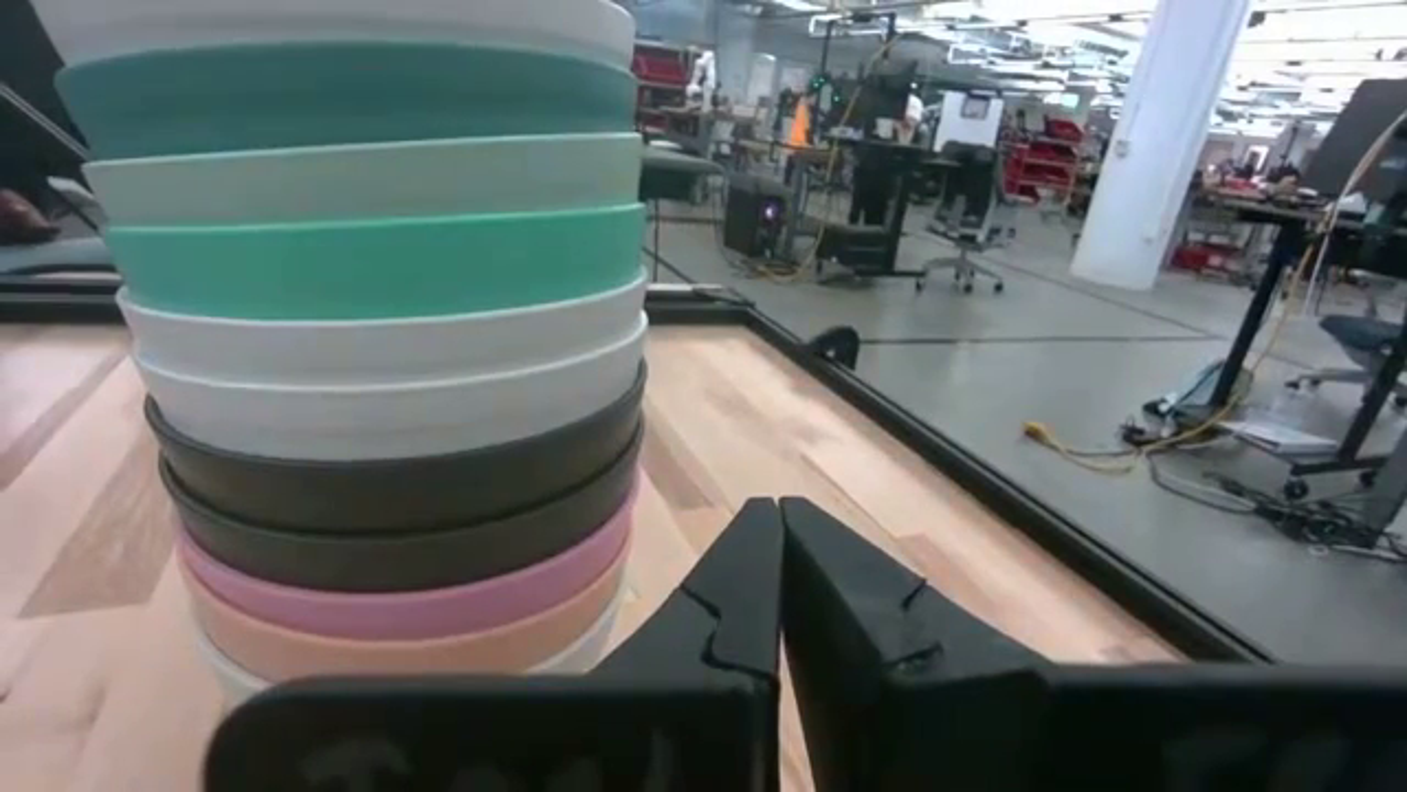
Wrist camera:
Q: Which direction must the teal bowl @ <467, 262> be moved, horizontally, to be centred in the photograph?
A: Right
Q: Given a maximum jaw aperture of 4 cm, is the teal bowl @ <467, 262> too wide to be grasped between the jaws?
A: No
Q: The spot occupied by the pink bowl @ <480, 606> is where the dark bowl @ <423, 493> needs to end up; what move in the camera's left/right, up/down and forward/back directions gets it there?
A: Right: 0.8 cm; down: 3.5 cm; forward: 2.1 cm
Q: Compared with the pink bowl @ <480, 606>, is the teal bowl @ <467, 262> down or up in the picture?
A: Up
